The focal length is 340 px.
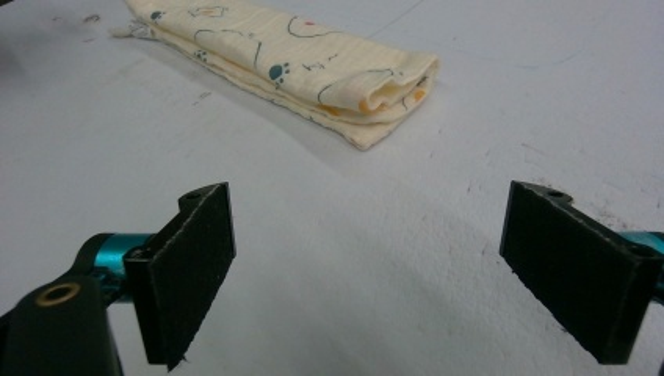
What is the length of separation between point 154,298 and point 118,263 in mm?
13

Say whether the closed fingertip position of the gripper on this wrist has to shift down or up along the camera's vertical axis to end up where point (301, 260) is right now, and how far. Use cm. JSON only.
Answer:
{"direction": "down", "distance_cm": 2.4}

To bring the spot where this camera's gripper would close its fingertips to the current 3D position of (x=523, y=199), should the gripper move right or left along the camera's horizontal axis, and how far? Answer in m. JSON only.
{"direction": "right", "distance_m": 0.043}

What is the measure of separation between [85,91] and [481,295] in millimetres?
313

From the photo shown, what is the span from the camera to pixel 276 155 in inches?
7.70

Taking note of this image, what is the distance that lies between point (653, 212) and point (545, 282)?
10.6 cm

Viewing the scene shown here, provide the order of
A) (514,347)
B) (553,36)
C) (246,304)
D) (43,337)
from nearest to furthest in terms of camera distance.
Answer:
(43,337)
(514,347)
(246,304)
(553,36)

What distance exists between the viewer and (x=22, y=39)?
0.352 meters

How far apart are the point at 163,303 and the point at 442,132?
166 millimetres

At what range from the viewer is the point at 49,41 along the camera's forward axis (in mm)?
341

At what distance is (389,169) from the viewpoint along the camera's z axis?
7.03 inches

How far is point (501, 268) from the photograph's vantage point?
0.453 ft

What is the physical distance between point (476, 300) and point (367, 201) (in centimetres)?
6.5

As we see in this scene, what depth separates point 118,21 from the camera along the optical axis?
349 millimetres

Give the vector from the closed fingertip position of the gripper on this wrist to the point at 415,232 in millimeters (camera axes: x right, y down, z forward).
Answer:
(29, 12, 42)

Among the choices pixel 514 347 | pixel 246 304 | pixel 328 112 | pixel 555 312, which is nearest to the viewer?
pixel 555 312

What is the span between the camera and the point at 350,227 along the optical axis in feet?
0.524

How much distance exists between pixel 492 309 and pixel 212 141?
0.571 ft

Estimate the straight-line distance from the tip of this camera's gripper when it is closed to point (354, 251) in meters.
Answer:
0.044

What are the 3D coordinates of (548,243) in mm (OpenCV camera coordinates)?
(53, 13, 82)

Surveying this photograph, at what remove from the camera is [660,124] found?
0.175 metres

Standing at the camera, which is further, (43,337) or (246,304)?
(246,304)

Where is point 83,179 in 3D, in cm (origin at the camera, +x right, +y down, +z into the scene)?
(-14.9, -0.6, 20.4)

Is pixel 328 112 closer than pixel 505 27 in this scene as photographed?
Yes

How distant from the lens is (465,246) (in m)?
0.146

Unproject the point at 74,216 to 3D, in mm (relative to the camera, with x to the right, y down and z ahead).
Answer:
(-142, 16, 187)

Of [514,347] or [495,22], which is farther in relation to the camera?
[495,22]
